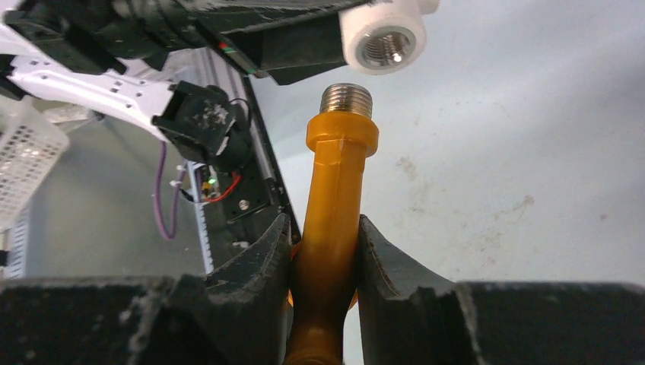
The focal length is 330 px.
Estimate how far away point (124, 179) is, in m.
0.572
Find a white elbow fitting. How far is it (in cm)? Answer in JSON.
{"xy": [382, 26], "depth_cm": 13.9}
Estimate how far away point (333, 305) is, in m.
0.106
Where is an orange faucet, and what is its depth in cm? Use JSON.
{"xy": [341, 129], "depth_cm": 11.4}
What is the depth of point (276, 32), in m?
0.198
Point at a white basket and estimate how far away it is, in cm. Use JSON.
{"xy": [34, 144], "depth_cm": 59.6}
